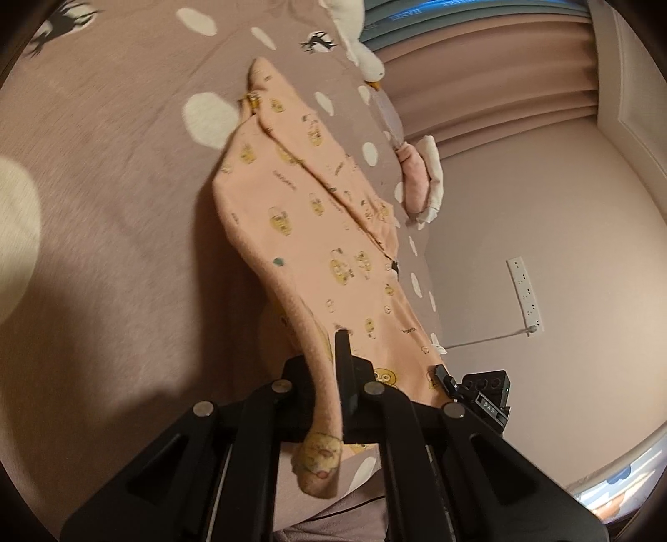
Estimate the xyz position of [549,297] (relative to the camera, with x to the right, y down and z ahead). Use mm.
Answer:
(1066, 121, 933)

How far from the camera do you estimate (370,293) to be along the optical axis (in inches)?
13.34

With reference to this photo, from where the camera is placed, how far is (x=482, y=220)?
1.290m

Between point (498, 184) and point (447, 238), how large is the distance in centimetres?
53.8

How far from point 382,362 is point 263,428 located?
0.253 meters

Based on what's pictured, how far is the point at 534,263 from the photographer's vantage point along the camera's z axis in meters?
1.036

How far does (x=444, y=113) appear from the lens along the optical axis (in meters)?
1.289

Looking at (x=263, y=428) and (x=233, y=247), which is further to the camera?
(x=233, y=247)

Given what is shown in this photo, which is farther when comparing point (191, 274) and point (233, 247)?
point (233, 247)

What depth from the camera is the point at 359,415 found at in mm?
71

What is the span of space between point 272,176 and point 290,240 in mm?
64

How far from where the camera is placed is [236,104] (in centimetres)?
19.7

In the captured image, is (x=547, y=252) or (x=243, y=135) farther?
(x=547, y=252)

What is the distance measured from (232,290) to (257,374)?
0.052m

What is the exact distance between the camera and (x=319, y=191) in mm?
299

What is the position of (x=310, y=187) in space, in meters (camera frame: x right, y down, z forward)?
(-0.027, -0.097, 0.280)

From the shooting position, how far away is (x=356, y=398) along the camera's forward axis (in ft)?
0.254

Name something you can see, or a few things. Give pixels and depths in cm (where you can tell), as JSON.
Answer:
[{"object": "small peach garment", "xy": [300, 217], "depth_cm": 23.7}, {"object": "brown spotted bedspread", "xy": [104, 188]}, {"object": "wall power strip", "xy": [524, 296], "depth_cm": 101.0}]
